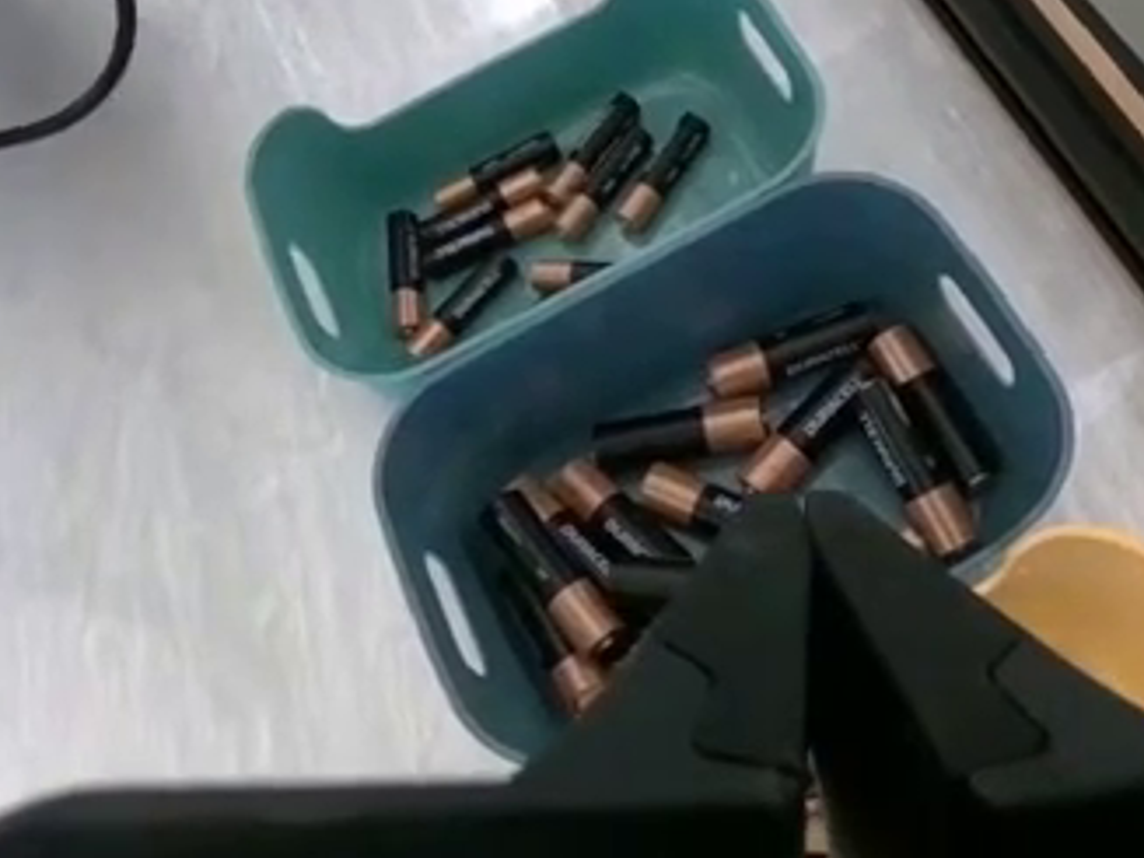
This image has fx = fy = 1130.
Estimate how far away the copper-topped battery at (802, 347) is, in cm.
31.7
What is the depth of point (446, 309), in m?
0.353
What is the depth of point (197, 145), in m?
0.413
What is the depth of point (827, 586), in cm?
8.4
